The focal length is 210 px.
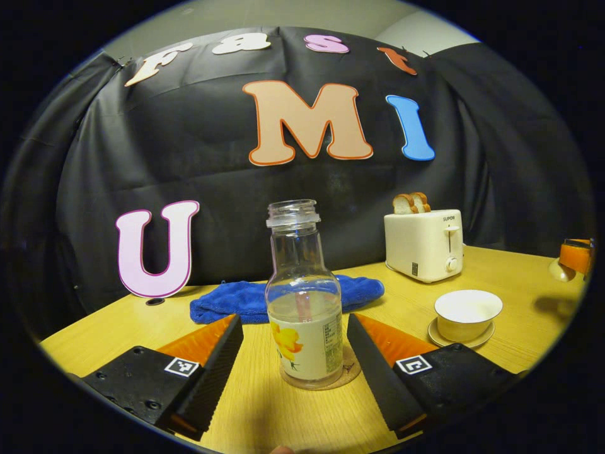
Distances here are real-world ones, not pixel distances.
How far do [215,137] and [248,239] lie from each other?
394 mm

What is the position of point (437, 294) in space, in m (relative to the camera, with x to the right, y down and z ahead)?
(0.276, 0.152, 0.321)

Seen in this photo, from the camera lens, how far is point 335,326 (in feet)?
0.46

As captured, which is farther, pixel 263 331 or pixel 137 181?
pixel 137 181

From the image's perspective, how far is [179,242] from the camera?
52.2cm

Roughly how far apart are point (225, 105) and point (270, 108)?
0.539 ft

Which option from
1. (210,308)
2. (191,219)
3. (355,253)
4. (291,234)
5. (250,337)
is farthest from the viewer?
(355,253)

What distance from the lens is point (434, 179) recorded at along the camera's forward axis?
67.1cm

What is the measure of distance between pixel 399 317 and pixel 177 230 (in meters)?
0.62

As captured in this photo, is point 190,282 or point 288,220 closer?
point 288,220

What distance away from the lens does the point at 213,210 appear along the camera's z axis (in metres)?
0.57

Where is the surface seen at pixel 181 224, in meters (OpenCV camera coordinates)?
(-0.371, -0.012, 0.539)

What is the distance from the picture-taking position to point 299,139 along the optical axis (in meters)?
0.56

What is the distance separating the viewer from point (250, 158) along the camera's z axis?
55.9 centimetres

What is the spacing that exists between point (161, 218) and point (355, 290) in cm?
62.2

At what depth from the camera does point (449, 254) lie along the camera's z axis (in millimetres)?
368

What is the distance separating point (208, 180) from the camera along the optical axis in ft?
1.84

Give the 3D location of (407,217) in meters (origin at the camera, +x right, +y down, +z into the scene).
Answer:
(0.260, -0.028, 0.451)

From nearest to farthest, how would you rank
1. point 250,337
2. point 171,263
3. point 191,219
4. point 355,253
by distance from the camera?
point 250,337 → point 171,263 → point 191,219 → point 355,253

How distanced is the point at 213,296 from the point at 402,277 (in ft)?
1.50

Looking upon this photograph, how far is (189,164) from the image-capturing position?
54.6 centimetres

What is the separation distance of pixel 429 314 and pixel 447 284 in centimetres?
16.1

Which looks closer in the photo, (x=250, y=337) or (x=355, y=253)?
(x=250, y=337)
